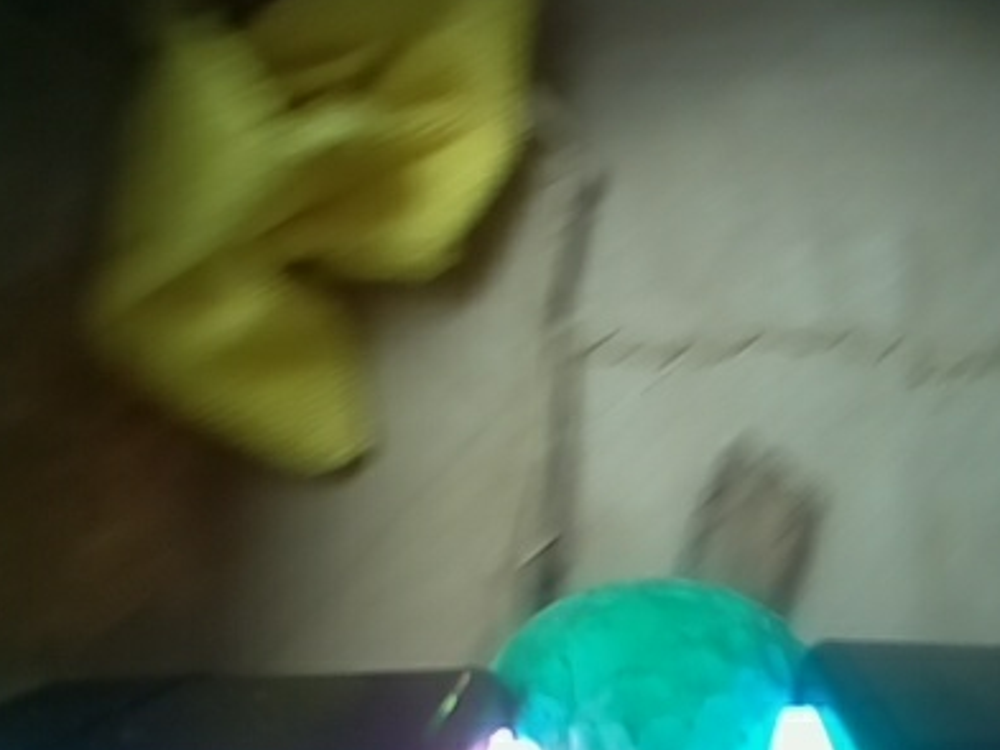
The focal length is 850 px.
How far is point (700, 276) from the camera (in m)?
0.182
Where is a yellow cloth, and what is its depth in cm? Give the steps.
Location: (335, 136)
Opposite edges: (131, 140), (469, 229)
Size in the image = √((469 − 131)² + (229 − 140)²) = 350 px
Real size ≈ 6.3 cm
Distance from the camera = focal length × real size / size in the image = 850 × 6.3 / 350 = 15.3 cm
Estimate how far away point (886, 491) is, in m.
0.172
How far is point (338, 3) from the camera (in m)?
0.155
